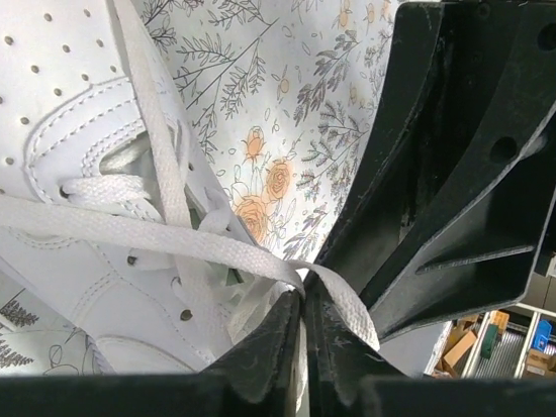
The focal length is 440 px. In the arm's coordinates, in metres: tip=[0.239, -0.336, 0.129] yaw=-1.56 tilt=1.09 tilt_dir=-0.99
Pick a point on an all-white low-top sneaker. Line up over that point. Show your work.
All-white low-top sneaker: pixel (45, 157)
Where the gripper would land: (308, 301)
Error right in the image: about -0.051 m
Error up in the image: about 0.053 m
Image right, in the arm's axes = (cos(yaw), sin(yaw)) = (cos(-1.56), sin(-1.56)) = (0.011, -1.000)
Image up, in the arm's axes = (-sin(yaw), cos(yaw)) = (1.000, 0.011)
Move = error right * image right + error up * image up = -0.051 * (0.011, -1.000) + 0.053 * (1.000, 0.011) = (0.052, 0.052) m
New position = tip + move = (0.239, -0.336) + (0.052, 0.052) = (0.291, -0.284) m
Distance to move = sqrt(0.052^2 + 0.052^2) = 0.074 m
Lined up before the move (within 0.02 m)? 0.074 >= 0.02, so no
